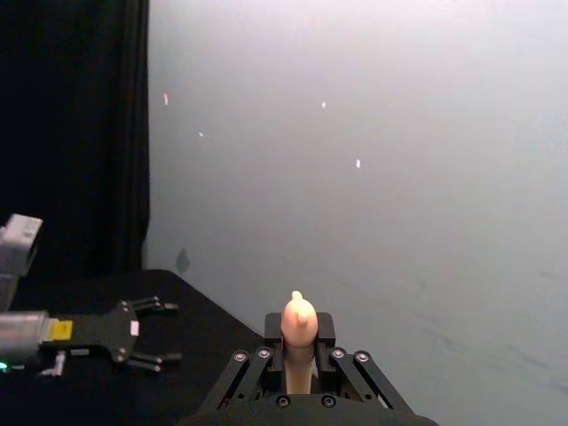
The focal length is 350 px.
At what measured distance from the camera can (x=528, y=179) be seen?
1.198ft

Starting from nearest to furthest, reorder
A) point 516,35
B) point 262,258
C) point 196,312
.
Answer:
point 516,35
point 262,258
point 196,312

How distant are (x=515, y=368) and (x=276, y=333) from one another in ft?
1.229

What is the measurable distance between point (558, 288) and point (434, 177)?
0.173 meters

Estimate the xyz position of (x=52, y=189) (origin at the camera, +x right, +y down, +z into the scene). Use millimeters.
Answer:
(-570, -59, 862)

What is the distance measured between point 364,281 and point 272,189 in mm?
236

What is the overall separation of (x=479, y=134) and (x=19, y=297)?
0.878 m

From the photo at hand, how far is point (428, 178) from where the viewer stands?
1.443ft

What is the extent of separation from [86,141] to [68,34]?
253 mm

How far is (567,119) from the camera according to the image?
1.116ft

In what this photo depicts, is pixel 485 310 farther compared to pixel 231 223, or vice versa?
pixel 231 223

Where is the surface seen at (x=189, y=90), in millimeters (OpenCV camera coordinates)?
(-218, -288, 819)

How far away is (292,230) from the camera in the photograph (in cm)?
61.5

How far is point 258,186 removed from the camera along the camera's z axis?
2.194ft

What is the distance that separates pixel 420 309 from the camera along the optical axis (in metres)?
0.458

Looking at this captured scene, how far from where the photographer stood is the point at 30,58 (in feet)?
2.580

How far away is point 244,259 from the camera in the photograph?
0.715 metres

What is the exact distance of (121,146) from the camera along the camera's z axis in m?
0.935

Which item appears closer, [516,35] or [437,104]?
[516,35]

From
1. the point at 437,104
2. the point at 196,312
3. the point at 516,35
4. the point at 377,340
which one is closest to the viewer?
the point at 516,35

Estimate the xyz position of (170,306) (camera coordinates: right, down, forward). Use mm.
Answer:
(-151, 127, 474)

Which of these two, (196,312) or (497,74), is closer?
(497,74)

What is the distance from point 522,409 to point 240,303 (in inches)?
19.61
